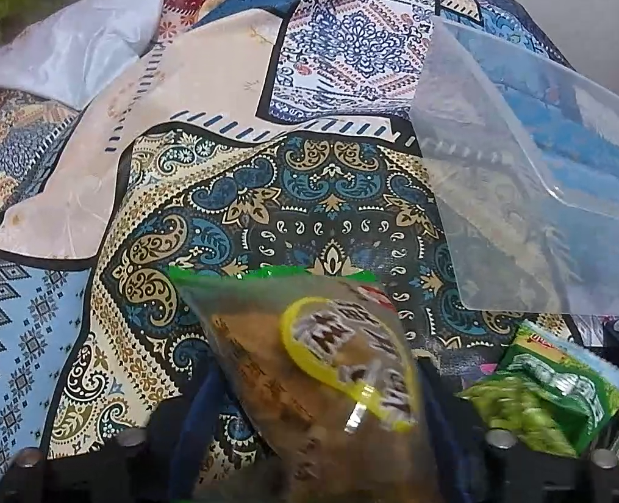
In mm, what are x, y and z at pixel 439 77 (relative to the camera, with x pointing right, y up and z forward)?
(67, 91, 172)

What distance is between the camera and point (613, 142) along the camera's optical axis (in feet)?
0.764

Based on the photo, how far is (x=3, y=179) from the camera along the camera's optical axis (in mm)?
343

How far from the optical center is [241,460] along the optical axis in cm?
10.1

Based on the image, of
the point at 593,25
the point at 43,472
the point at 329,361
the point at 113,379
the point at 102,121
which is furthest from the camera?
the point at 593,25

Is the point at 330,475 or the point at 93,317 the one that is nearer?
the point at 330,475

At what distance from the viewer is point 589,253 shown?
4.20 inches

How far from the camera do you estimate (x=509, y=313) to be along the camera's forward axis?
148 millimetres

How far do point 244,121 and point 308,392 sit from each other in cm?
17.5

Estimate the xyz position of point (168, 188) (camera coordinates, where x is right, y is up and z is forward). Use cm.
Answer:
(-6.6, 3.0, 16.5)

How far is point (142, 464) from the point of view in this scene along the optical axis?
6.4cm

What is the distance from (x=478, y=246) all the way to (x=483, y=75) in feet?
0.238

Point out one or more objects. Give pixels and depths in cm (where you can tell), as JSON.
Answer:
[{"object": "green pea bag", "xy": [549, 394], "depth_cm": 10.3}, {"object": "patterned bedspread", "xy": [73, 216], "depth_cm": 18.0}, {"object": "clear plastic bin", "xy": [591, 191]}]

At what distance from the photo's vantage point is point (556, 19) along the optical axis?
3.265 feet

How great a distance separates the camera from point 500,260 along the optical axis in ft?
0.384

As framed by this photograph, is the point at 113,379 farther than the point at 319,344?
Yes

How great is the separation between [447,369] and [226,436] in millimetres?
83

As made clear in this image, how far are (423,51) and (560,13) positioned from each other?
123.5cm
